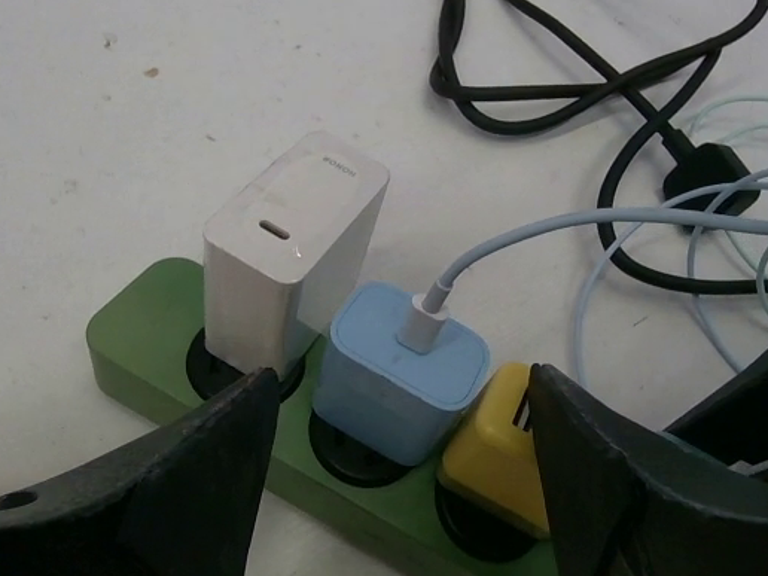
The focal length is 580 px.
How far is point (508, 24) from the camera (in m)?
0.337
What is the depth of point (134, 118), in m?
0.256
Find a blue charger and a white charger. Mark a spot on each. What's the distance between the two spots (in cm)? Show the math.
Blue charger: pixel (392, 398), depth ≈ 15.1 cm
White charger: pixel (286, 243), depth ≈ 14.8 cm
Gap in the image plane ≈ 4.8 cm
Depth gap = 15.1 - 14.8 = 0.3 cm
Distance = sqrt(gap in the image plane^2 + depth gap^2) = sqrt(4.8^2 + 0.3^2) = 4.8 cm
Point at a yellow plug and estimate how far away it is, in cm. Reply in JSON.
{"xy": [488, 465], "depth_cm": 14.7}
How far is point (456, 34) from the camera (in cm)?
31.3
